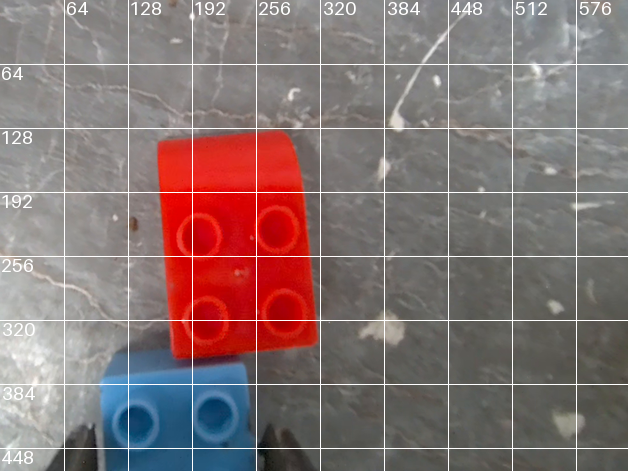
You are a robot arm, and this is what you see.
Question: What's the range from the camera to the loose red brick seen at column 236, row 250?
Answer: It's about 3.5 inches away.

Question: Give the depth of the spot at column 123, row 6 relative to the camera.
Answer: Its depth is about 3.9 inches.

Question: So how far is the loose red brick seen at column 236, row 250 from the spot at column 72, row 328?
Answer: Roughly 1.9 inches in a straight line.

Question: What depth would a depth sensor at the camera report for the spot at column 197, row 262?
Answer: 3.4 inches, roughly.

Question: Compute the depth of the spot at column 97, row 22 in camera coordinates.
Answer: 3.9 inches or so.

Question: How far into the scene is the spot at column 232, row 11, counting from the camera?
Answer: Its depth is about 4.3 inches.

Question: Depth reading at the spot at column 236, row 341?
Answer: The camera is 3.6 inches from the spot at column 236, row 341.

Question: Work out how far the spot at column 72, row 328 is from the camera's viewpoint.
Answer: Roughly 3.9 inches.

